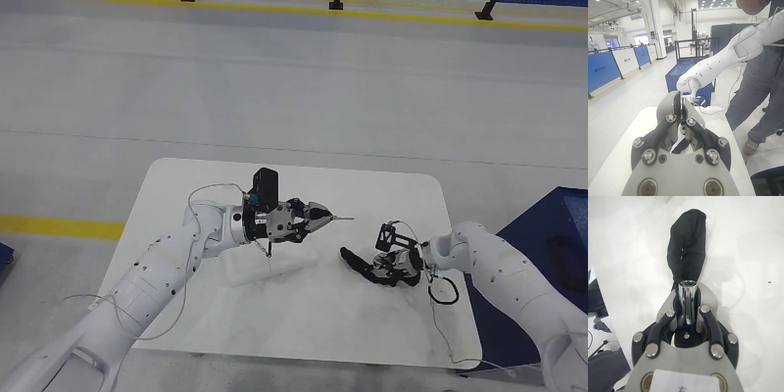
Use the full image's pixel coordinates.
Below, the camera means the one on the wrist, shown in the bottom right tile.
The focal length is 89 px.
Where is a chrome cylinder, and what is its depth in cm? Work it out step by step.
Position in the image: (686, 289)
Opposite edges: (686, 324), (688, 280)
Size in the image = sqrt((688 - 686)^2 + (324 - 280)^2) = 44 px
True size ≈ 5.4 cm
Depth = focal length * true size / size in the image = 89 * 5.4 / 44 = 10.9 cm
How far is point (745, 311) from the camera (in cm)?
12.6
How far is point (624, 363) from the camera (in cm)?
52.7
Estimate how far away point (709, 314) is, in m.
0.084
